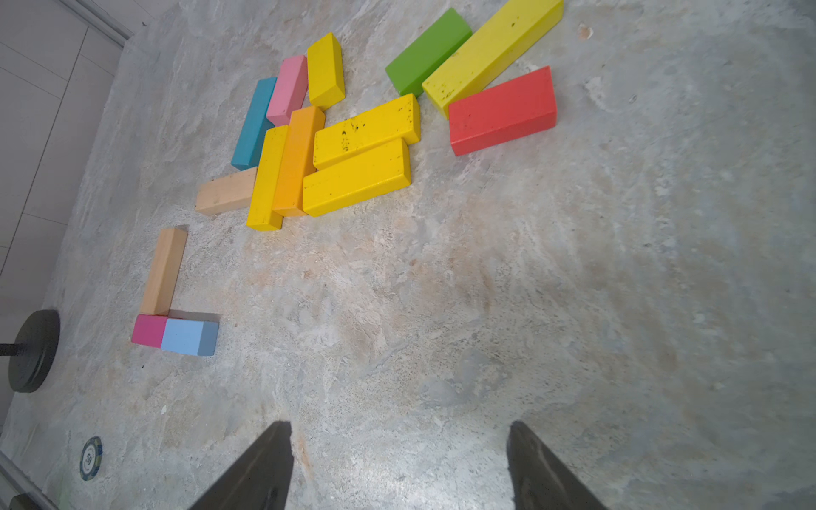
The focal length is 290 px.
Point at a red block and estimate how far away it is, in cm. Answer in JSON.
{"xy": [511, 110], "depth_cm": 17.2}
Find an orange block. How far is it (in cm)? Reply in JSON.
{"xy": [307, 123], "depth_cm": 25.1}
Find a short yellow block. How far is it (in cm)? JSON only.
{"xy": [389, 123], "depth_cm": 21.2}
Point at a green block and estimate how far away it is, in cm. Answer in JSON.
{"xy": [449, 32], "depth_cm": 20.6}
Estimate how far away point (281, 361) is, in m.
0.228
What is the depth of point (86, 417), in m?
0.343
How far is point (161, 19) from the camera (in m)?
0.522
